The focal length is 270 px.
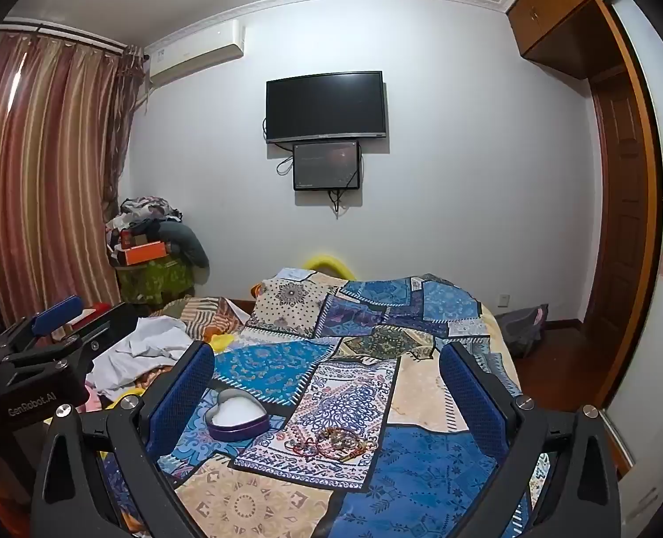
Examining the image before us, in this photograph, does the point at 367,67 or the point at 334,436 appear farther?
the point at 367,67

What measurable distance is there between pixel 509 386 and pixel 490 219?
54.98 inches

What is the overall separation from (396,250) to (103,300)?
6.675ft

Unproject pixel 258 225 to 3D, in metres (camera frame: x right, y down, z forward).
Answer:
(-0.482, -0.291, 1.746)

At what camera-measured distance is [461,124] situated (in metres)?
1.37

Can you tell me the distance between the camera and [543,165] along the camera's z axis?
132.0 cm

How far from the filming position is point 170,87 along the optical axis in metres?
1.56

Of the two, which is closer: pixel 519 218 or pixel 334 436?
pixel 334 436

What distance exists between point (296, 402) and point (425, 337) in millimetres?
383

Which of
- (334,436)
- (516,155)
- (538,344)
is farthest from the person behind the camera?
(538,344)

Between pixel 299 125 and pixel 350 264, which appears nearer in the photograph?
pixel 299 125

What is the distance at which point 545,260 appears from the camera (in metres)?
1.48

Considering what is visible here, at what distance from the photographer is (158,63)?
137.2 centimetres

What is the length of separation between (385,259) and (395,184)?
1.542 feet

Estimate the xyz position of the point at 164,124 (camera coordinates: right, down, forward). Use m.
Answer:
(-1.323, -1.162, 1.651)

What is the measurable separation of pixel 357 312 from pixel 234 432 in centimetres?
60.2

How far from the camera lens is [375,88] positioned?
1.35 m

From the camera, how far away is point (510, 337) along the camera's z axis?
1351 millimetres

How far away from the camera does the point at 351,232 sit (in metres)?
1.67

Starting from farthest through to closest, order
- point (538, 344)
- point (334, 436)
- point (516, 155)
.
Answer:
point (538, 344), point (516, 155), point (334, 436)

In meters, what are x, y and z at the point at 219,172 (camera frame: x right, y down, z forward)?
(-0.769, -0.671, 1.690)

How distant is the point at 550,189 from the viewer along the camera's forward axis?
53.19 inches

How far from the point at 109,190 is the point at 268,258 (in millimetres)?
1468
